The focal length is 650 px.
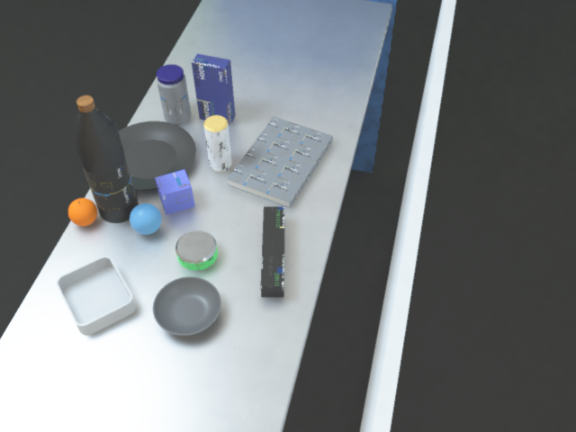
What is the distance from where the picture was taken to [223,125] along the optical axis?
1.422 meters

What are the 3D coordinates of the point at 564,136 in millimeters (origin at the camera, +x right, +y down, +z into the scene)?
(1128, -325, 2648)

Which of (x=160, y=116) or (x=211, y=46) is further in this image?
(x=211, y=46)

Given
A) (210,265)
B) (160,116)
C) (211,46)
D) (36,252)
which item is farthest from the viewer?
(36,252)

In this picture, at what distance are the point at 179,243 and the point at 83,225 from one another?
0.742 ft

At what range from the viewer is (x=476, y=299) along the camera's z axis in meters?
2.157

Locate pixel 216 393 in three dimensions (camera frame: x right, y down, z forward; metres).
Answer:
(-0.129, 0.321, 1.169)

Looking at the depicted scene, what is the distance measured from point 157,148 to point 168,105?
0.108 m

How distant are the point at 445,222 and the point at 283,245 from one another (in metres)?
1.185

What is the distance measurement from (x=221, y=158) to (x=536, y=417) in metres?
1.210

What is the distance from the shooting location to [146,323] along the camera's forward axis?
1261 mm

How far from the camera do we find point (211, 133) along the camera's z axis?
1421 millimetres

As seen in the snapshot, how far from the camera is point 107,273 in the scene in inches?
52.47

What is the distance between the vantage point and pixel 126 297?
129.5cm

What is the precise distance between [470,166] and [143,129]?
4.702ft

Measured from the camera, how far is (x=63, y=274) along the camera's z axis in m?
1.290

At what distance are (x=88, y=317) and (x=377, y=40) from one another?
110.9cm

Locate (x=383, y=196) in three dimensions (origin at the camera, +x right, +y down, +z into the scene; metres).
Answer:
(0.361, -0.073, 2.445)

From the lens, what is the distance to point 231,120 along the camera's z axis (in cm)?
161.7

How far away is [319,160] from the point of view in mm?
1532

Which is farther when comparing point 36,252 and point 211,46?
point 36,252

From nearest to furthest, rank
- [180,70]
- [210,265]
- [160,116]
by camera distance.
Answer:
1. [210,265]
2. [180,70]
3. [160,116]

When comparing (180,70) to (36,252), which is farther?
(36,252)
